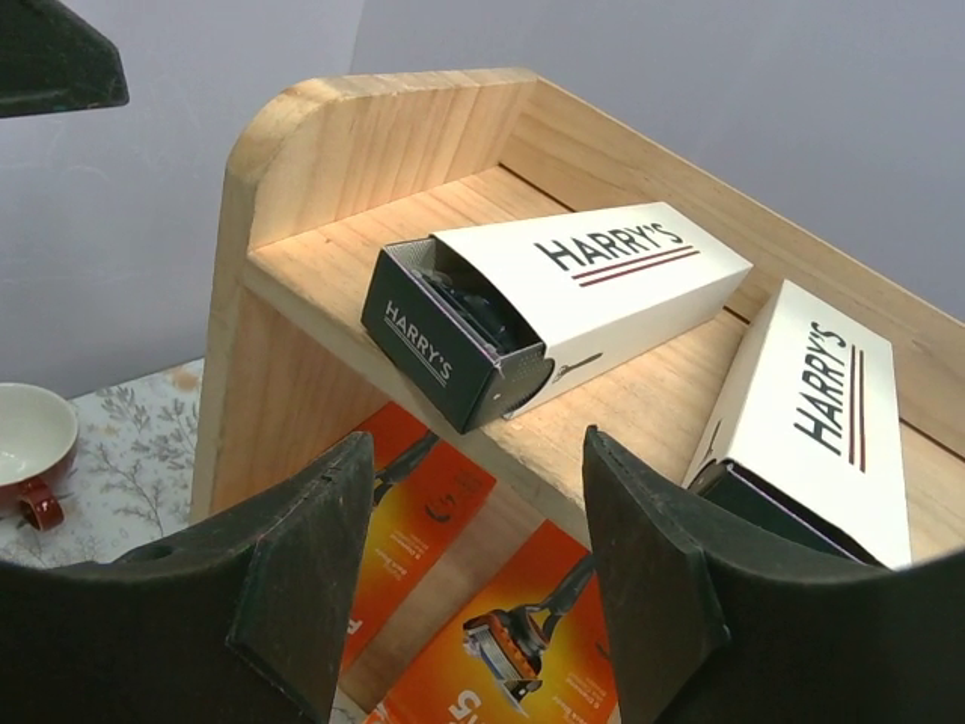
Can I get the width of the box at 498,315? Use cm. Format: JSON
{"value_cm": 6.3}
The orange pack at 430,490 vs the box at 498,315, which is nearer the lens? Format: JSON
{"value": "box"}
